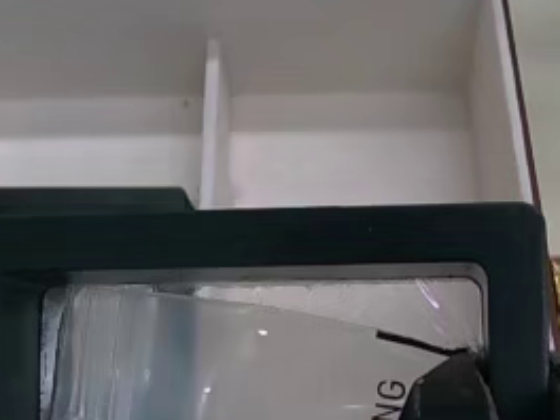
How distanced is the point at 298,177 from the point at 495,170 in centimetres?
6.5

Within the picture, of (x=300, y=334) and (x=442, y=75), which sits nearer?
(x=300, y=334)

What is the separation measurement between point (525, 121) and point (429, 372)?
0.130m

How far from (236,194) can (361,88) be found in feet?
0.168

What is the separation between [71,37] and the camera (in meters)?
0.261

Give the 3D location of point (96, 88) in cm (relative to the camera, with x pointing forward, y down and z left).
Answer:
(27.4, -3.6, 5.4)

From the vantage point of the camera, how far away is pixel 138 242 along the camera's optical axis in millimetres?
101

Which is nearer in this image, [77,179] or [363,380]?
[363,380]

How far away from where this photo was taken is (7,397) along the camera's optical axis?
0.334ft

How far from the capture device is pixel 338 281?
0.103 meters

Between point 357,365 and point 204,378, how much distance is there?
0.062ft

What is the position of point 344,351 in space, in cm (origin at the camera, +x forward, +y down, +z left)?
(10.1, 1.7, -0.8)

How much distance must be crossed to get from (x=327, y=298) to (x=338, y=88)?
0.562 feet

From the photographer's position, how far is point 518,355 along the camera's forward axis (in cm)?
8.9

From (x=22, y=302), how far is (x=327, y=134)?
0.174 meters

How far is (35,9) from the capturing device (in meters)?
0.254

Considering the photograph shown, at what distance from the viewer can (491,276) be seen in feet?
0.302

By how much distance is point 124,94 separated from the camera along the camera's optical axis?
0.275m

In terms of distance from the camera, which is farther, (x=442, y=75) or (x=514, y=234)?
(x=442, y=75)

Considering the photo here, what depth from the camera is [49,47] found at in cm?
26.4

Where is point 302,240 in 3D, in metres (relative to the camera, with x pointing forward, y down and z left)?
(0.097, 0.004, -0.003)
